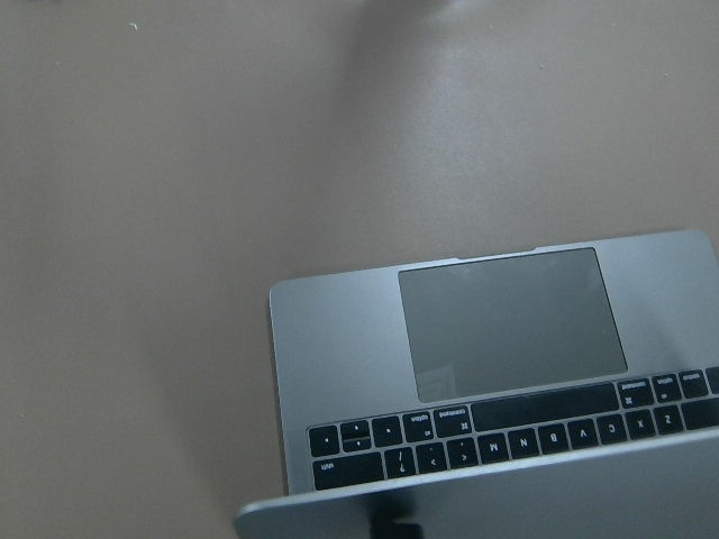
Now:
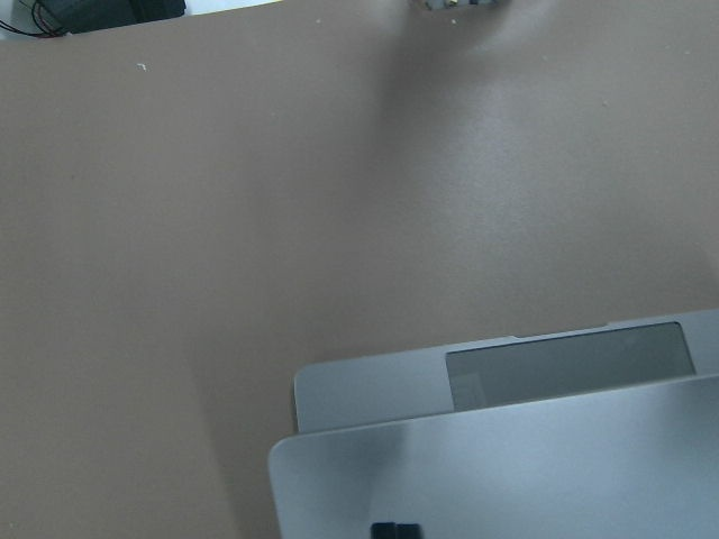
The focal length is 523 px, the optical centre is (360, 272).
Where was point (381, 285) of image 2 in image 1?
[345, 217]
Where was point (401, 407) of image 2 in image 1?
[360, 315]
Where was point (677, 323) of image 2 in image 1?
[593, 248]
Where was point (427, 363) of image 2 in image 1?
[383, 280]
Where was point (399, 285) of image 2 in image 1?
[360, 217]
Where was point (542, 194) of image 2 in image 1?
[484, 142]
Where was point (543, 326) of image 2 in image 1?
[481, 251]
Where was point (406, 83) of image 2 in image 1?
[368, 45]
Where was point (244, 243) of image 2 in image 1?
[226, 180]
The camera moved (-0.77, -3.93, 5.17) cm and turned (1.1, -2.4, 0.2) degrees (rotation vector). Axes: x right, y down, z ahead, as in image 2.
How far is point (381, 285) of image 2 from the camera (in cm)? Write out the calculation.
In image 1: (345, 217)
Lens distortion: small
With the camera's turn undone = (345, 217) rotated by (-1.1, 2.4, -0.2) degrees = (367, 227)
Parallax in y = 227 - 285 = -58 px
Pixels from centre = 227 - 272 = -45 px
Depth = (focal length · move down - pixels from centre · move ahead) / parallax = (523 · (-3.93) - (-45) · 5.17) / (-58) = (-2055.39 - (-232.65)) / (-58) = -1822.74 / (-58) = 31.4 cm
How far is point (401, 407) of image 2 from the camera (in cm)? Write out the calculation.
In image 1: (360, 315)
Lens distortion: small
With the camera's turn undone = (360, 315) rotated by (-1.1, 2.4, -0.2) degrees = (382, 325)
Parallax in y = 325 - 407 = -82 px
Pixels from centre = 325 - 272 = 53 px
Depth = (focal length · move down - pixels from centre · move ahead) / parallax = (523 · (-3.93) - 53 · 5.17) / (-82) = (-2055.39 - 274.01) / (-82) = -2329.4 / (-82) = 28.4 cm
